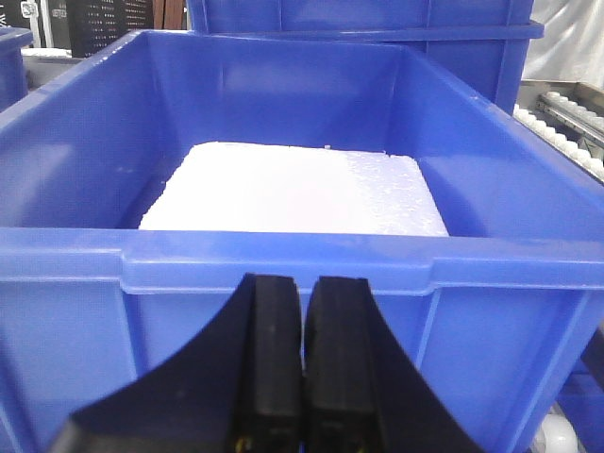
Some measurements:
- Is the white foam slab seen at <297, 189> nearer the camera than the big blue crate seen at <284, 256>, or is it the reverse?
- the big blue crate
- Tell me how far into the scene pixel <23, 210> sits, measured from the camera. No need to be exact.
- 28 centimetres
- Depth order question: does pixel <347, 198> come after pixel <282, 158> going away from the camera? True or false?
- false
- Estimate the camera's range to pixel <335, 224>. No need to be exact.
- 38 centimetres
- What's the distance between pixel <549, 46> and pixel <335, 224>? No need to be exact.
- 95 centimetres
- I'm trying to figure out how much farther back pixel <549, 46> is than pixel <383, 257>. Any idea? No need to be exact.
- 88 centimetres
